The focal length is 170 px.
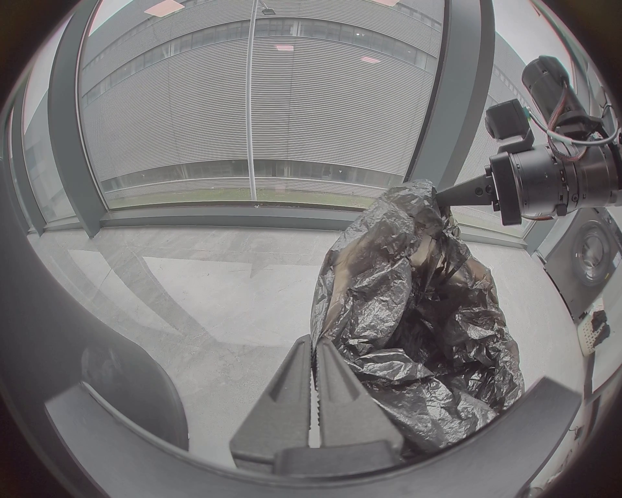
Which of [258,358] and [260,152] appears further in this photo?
[260,152]

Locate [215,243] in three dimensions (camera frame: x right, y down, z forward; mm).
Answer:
(-300, -23, 486)

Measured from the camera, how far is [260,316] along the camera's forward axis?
348 mm

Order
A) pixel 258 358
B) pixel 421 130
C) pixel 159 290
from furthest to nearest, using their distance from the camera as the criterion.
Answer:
pixel 421 130, pixel 159 290, pixel 258 358

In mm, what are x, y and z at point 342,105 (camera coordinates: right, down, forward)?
(93, -432, 397)

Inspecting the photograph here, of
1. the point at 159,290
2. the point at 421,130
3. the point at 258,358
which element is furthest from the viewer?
the point at 421,130

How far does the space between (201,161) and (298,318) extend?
0.58 m

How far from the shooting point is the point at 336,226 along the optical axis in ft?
1.91

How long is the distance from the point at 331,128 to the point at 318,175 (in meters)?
0.16

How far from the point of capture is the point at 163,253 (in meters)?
0.43

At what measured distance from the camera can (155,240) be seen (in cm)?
46.5

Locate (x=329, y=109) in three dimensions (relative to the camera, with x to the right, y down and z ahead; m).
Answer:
(0.054, -0.419, 0.406)

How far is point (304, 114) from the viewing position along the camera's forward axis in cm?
41.4

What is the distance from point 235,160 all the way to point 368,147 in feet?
1.46

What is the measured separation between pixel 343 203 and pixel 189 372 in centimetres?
66.9

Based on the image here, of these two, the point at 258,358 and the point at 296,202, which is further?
the point at 296,202

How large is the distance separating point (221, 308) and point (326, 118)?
0.59 meters

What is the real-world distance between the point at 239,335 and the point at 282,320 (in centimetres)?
9.6

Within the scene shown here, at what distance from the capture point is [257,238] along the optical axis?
0.52 meters

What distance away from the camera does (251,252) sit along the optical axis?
47.8cm

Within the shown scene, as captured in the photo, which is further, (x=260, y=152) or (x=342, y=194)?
(x=342, y=194)

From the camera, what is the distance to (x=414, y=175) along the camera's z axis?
501 mm

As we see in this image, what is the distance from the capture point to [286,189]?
57.5 cm
